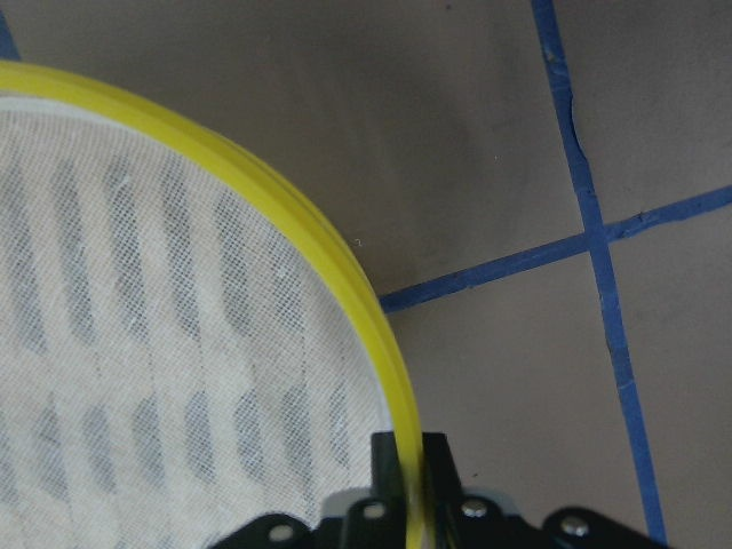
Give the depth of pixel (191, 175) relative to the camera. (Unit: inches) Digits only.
6.2
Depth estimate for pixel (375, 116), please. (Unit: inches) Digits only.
9.9
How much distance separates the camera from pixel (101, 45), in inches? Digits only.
9.4
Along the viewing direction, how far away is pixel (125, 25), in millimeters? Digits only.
237
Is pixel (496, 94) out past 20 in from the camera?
No
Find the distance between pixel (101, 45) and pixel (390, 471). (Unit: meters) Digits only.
0.224
